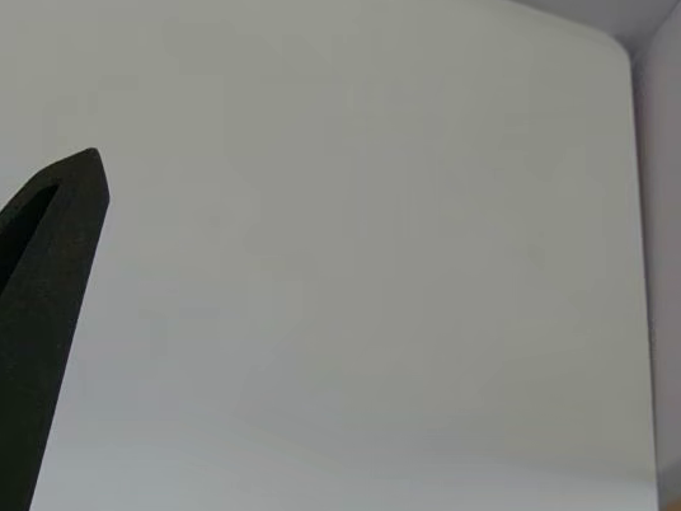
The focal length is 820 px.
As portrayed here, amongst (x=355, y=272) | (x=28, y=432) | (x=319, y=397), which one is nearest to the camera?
(x=28, y=432)

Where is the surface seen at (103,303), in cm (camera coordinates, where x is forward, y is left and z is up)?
(43.9, 12.6, -2.5)

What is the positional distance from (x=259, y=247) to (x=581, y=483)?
0.223m

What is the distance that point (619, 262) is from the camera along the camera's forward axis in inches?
21.94

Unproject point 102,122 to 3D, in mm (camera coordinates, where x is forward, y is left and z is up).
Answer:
(510, 149, 84)

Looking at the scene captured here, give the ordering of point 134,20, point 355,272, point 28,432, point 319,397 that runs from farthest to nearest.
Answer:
point 134,20, point 355,272, point 319,397, point 28,432

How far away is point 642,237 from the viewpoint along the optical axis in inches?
22.76

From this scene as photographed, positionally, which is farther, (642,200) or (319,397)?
(642,200)

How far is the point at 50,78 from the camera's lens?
0.520 meters

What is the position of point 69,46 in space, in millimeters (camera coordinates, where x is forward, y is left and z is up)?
(541, 181, 140)

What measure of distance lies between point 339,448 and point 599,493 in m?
0.146

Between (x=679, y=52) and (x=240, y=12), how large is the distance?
12.96 inches

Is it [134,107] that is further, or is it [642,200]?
[642,200]

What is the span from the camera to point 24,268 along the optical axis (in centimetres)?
9.9

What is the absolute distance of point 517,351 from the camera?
19.34 inches

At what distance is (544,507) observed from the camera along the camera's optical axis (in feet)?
1.436

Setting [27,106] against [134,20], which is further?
[134,20]

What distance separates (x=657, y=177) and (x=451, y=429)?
0.258 m

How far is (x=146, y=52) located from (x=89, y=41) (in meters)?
0.038

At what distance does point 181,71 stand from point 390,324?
8.93 inches

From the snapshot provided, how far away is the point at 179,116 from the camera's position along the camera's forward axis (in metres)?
0.530

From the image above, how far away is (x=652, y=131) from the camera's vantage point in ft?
2.018

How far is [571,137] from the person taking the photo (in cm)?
62.1
